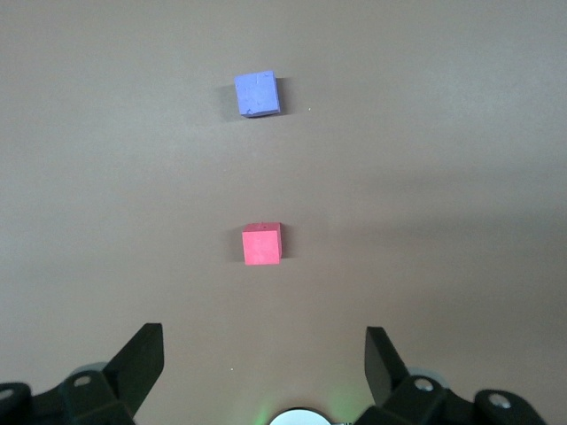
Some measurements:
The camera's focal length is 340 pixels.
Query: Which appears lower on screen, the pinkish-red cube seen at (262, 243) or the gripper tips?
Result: the gripper tips
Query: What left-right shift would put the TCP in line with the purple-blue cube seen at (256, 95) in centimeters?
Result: 3.6 centimetres left
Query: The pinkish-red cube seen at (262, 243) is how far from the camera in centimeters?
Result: 57.5 centimetres
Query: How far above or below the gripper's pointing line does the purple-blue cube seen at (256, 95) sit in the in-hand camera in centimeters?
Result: 21.6 centimetres up
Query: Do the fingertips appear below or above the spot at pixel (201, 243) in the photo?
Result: below
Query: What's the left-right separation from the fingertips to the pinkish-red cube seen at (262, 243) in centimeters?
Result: 3.0 centimetres left
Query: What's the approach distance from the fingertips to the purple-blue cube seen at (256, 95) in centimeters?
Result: 38.5 centimetres
